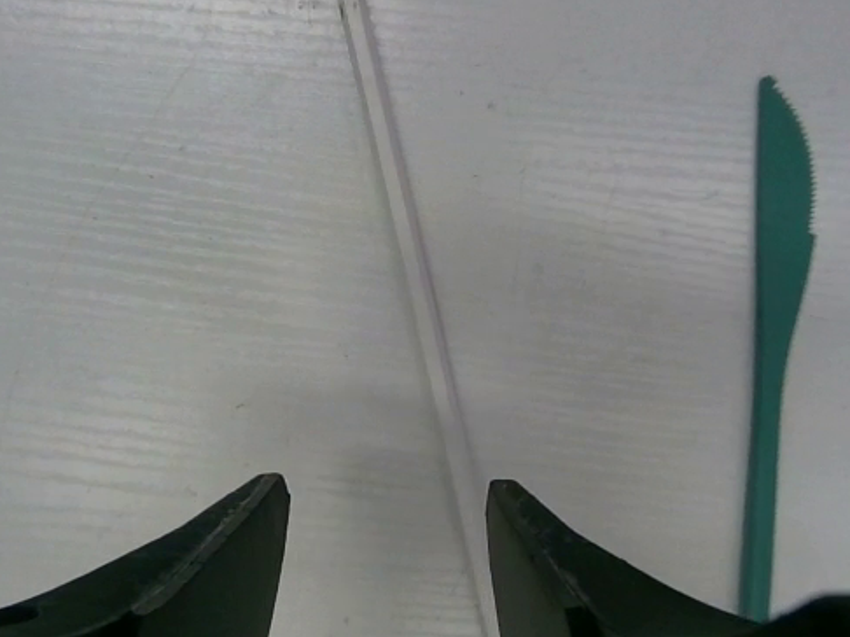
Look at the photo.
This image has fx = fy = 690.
Operator: If the white stick located at column 411, row 270 were knocked directly away from the teal knife located at column 786, row 179, would it slide toward the left or right edge of the picture?
Robot: left
Operator: If the aim is to nudge the white stick located at column 411, row 270 so it ends up further from the teal knife located at column 786, row 179, should the gripper contact the white stick located at column 411, row 270 on its right or left side from the camera's perspective?
Robot: right
